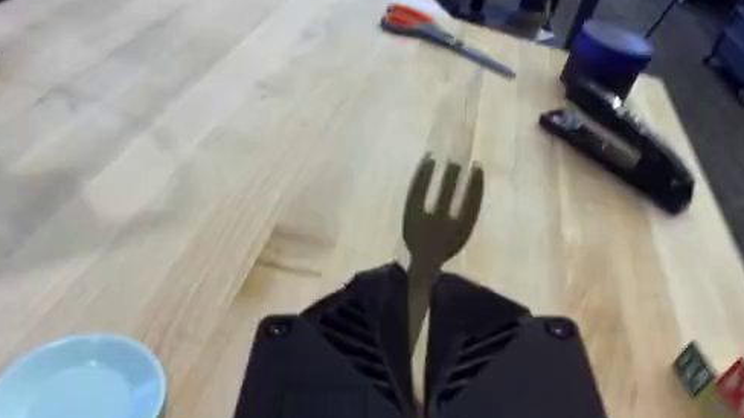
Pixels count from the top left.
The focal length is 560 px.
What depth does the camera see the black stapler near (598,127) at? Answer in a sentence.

The scene depth at the black stapler near (598,127) is 598 mm.

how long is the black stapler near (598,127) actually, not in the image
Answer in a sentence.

The true length of the black stapler near (598,127), not its pixel size, is 158 mm.

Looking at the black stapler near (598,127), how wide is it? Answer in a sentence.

To grasp the black stapler near (598,127), the gripper must open about 54 mm.

